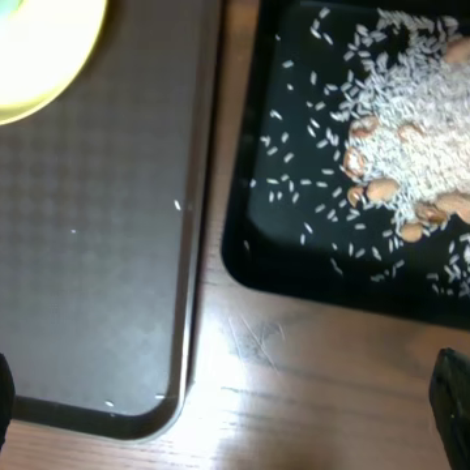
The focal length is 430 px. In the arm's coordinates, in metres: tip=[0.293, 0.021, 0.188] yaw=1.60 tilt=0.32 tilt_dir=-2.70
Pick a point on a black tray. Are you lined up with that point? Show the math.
Black tray: pixel (282, 266)
Going straight down, the gripper lands at: (253, 245)
Error right in the picture ≈ 0.021 m
Error up in the picture ≈ -0.014 m
Picture right, in the arm's axes = (cos(yaw), sin(yaw)) = (cos(1.60), sin(1.60)) = (-0.029, 1.000)
Picture up, in the arm's axes = (-sin(yaw), cos(yaw)) = (-1.000, -0.029)
Move = error right × picture right + error up × picture up = 0.021 × (-0.029, 1.000) + (-0.014) × (-1.000, -0.029) = (0.013, 0.021) m
Goal = tip + move = (0.293, 0.021) + (0.013, 0.021) = (0.306, 0.042) m
Distance to move = √(0.013² + 0.021²) = 0.025 m
Lined up (within 0.02 m)? 0.025 ≥ 0.02, so no
